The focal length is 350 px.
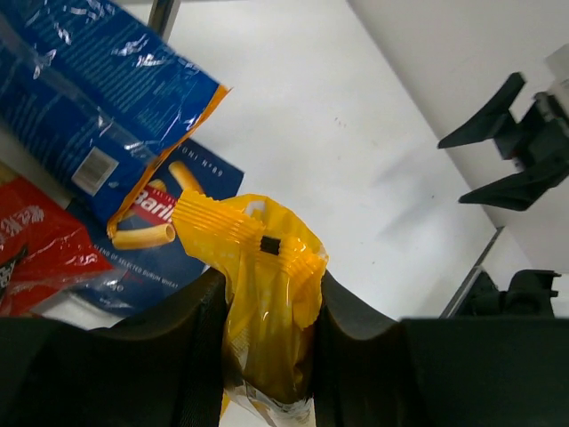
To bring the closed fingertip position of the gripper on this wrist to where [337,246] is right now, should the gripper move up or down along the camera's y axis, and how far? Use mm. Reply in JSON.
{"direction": "down", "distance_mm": 32}

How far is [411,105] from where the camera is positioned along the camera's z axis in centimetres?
84.2

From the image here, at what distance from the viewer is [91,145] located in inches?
11.03

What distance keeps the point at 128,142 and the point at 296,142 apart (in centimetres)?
34.9

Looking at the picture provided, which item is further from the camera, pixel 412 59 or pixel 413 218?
pixel 412 59

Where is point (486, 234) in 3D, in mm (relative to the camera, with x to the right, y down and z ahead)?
(475, 41, 813)

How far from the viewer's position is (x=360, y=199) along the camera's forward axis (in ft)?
2.059

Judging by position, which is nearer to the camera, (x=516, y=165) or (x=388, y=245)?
(x=516, y=165)

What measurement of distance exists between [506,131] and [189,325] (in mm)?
508

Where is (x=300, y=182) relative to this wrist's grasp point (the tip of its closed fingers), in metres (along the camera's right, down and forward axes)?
(0.031, -0.072, 0.419)

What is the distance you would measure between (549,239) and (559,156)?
1.857ft

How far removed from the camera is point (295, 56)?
0.679 m

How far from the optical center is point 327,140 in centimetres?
63.8

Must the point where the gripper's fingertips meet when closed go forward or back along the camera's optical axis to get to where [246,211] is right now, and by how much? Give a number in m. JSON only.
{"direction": "back", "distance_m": 0.021}

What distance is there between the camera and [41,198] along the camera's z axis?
10.37 inches

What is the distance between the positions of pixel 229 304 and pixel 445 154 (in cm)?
87.8

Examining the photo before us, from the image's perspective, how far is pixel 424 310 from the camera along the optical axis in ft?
2.012

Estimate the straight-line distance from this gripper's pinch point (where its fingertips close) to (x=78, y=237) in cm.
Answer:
21.4

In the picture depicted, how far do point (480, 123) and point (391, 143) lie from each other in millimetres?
289

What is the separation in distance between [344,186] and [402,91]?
1.253 ft

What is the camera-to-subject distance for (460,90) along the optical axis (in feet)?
2.611

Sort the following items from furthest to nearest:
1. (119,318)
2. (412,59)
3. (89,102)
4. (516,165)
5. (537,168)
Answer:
1. (412,59)
2. (516,165)
3. (537,168)
4. (119,318)
5. (89,102)

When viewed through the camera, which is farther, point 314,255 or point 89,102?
point 89,102

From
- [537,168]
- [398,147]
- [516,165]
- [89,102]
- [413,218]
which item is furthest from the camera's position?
[398,147]

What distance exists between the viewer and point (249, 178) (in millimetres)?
520

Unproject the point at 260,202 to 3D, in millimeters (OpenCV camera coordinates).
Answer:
(-9, -5, 132)

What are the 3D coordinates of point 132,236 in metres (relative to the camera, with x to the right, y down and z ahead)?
(-0.148, 0.019, 0.340)
